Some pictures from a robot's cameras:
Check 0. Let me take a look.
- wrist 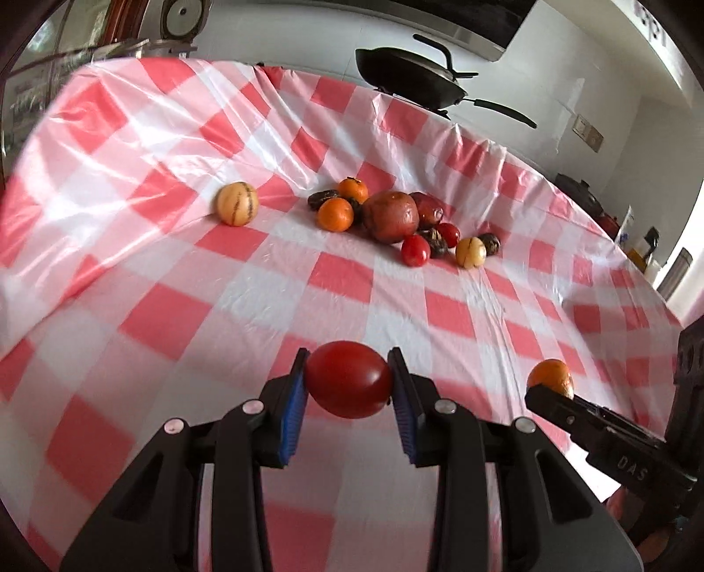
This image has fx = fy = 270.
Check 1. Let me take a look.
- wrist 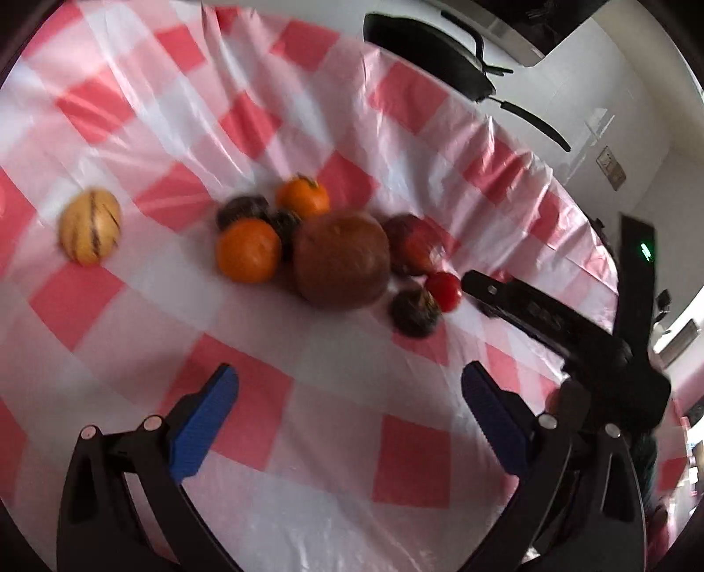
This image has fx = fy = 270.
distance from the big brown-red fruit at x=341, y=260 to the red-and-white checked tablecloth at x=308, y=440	10 cm
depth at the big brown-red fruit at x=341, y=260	15 cm
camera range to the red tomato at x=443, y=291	23 cm
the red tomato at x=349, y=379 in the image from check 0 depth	10 cm
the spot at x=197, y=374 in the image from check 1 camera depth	11 cm
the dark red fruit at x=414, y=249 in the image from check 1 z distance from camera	23 cm
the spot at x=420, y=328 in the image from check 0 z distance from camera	23 cm
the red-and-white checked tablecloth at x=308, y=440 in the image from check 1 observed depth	12 cm
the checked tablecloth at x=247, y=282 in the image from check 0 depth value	21 cm
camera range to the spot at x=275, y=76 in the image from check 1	19 cm
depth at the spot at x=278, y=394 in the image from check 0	9 cm
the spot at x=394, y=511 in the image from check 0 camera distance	11 cm
